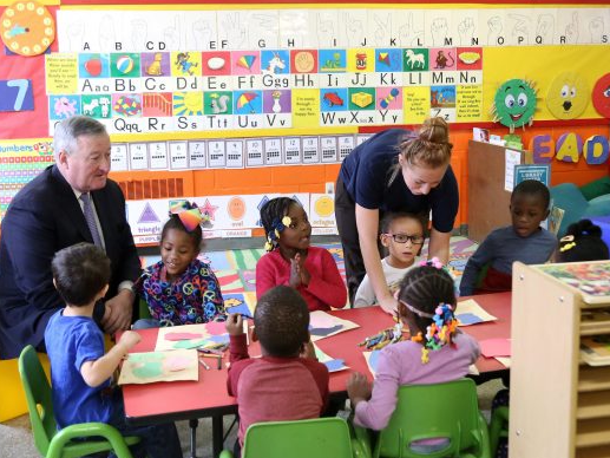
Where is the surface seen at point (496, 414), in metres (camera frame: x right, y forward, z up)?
(0.59, 2.43, -0.58)

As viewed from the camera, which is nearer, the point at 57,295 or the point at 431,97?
the point at 57,295

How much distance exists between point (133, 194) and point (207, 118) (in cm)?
80

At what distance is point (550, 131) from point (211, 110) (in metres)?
2.78

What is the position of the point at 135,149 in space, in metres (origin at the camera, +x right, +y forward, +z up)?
(-1.27, 5.94, 0.60)

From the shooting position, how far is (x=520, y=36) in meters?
6.28

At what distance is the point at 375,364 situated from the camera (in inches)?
90.4

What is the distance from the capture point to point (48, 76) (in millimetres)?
5721

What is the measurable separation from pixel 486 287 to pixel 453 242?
10.1 feet

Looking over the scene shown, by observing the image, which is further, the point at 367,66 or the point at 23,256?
the point at 367,66

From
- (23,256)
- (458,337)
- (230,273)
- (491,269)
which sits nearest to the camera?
(458,337)

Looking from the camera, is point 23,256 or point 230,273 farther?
point 230,273

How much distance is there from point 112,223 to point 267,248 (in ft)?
2.05

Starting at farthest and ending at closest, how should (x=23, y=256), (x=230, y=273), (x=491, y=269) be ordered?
(x=230, y=273), (x=491, y=269), (x=23, y=256)

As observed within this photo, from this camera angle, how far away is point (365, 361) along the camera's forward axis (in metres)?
2.34

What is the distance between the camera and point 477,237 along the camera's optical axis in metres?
6.44

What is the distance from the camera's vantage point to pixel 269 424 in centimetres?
192

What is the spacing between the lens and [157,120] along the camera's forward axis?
592cm

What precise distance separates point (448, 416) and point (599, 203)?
4441 millimetres

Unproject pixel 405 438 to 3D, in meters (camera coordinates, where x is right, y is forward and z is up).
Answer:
(0.27, 2.10, -0.56)

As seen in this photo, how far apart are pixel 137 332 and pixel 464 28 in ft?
14.4

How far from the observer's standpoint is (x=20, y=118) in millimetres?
5756

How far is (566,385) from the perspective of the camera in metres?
1.81
